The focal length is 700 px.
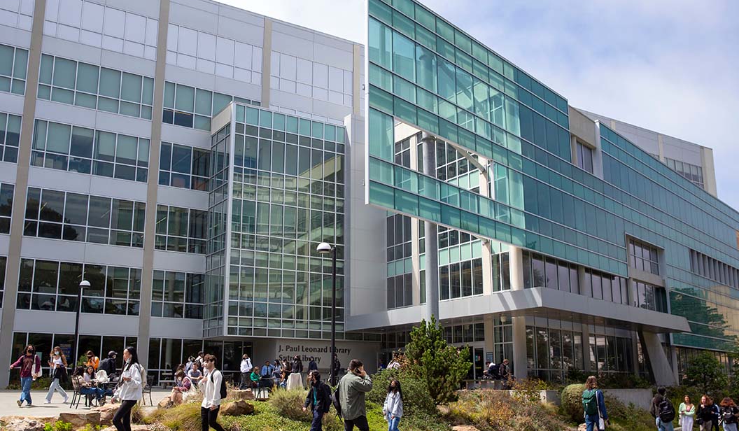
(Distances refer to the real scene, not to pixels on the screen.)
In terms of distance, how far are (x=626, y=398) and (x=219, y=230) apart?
21.8 meters

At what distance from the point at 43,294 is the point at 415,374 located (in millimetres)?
22031

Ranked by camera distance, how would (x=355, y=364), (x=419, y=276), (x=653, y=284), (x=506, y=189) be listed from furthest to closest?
(x=653, y=284) → (x=419, y=276) → (x=506, y=189) → (x=355, y=364)

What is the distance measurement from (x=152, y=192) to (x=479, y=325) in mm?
19073

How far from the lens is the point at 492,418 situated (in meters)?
21.1

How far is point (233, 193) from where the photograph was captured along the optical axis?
3713 cm

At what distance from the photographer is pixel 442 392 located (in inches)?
831

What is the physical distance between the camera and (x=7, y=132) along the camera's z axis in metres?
35.0

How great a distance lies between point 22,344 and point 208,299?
9.34m

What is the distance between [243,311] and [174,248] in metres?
5.82

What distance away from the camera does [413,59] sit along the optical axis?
28.0m

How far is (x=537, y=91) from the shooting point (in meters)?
36.2

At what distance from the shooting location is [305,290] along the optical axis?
38.6m

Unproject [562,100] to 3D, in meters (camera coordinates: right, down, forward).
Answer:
(10.56, -6.28, 38.49)

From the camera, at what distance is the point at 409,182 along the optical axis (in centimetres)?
2671

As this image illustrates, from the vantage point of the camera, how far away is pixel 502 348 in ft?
108

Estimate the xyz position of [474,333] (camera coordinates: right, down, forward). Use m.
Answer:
(5.14, 5.76, 34.17)

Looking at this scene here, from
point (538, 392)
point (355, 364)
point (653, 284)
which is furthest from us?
point (653, 284)

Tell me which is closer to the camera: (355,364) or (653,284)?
(355,364)

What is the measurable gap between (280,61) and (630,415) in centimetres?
2945

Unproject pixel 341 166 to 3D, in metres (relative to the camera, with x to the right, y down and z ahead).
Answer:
(-1.70, -2.95, 41.75)

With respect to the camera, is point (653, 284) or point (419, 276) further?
point (653, 284)

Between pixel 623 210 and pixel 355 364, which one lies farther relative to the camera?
pixel 623 210
